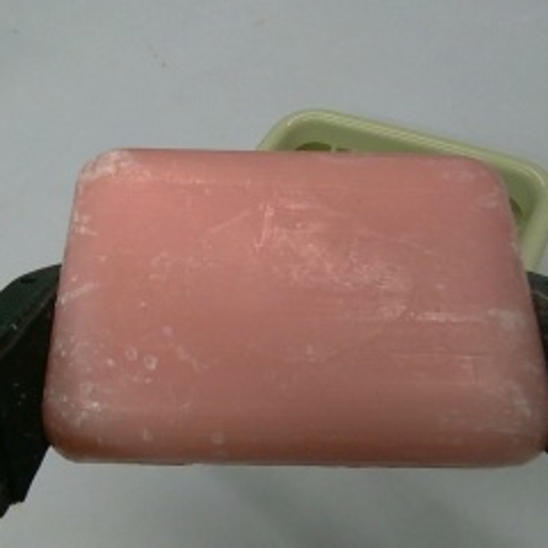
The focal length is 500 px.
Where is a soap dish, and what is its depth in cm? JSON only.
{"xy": [311, 131], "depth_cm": 23.2}
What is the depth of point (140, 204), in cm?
8.1
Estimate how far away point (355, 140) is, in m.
0.223
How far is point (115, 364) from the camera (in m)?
0.071
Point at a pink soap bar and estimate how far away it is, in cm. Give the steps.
Position in the image: (297, 325)
Opposite edges: (57, 305), (529, 311)
Size in pixels = √((529 - 57)² + (311 - 305)²) = 472 px
Real size ≈ 7.2 cm
Distance = focal length · real size / size in pixels = 500 · 7.2 / 472 = 7.6 cm
